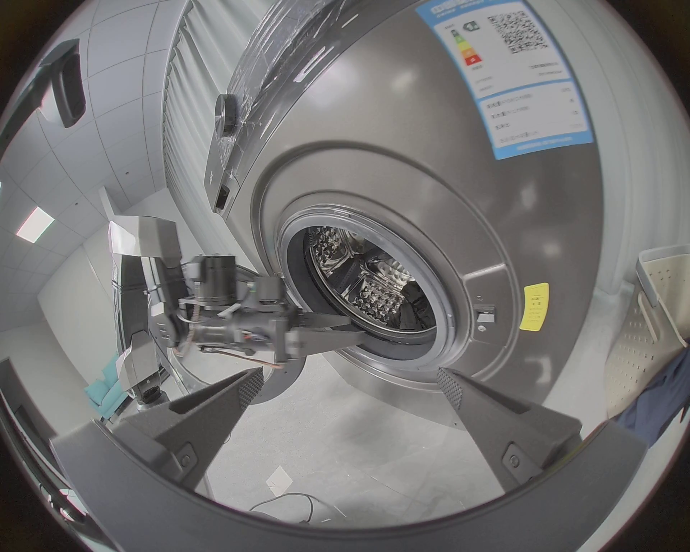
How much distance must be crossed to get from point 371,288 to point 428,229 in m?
0.511

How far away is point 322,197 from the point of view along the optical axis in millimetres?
199

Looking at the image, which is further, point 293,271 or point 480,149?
point 293,271

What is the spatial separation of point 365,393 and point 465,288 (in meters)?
0.626

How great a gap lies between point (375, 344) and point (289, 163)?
1.212 feet

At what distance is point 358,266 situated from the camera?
64.8 centimetres

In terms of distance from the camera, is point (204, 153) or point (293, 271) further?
point (204, 153)

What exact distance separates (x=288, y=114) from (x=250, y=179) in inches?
5.05

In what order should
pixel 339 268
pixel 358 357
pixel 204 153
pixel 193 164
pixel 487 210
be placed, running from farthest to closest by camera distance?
pixel 193 164 → pixel 204 153 → pixel 339 268 → pixel 358 357 → pixel 487 210

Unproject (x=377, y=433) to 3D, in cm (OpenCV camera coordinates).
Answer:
(10.0, 49.3, 46.9)

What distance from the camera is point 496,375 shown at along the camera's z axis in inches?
7.14

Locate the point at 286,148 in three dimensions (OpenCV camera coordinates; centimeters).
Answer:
(-6.2, -13.3, 16.7)

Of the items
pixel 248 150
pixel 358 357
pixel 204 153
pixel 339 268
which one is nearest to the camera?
pixel 248 150

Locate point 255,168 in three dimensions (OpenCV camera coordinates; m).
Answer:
(-0.119, -0.142, 0.212)

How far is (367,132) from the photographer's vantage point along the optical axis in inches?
4.63

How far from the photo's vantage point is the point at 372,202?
0.549ft

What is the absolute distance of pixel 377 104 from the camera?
9.9 centimetres

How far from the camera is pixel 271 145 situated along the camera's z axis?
0.173 metres

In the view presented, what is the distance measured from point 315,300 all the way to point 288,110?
14.02 inches

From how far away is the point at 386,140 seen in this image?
11.5 cm

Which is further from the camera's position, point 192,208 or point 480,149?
point 192,208

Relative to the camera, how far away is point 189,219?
2680 mm

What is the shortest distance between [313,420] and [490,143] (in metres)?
0.851
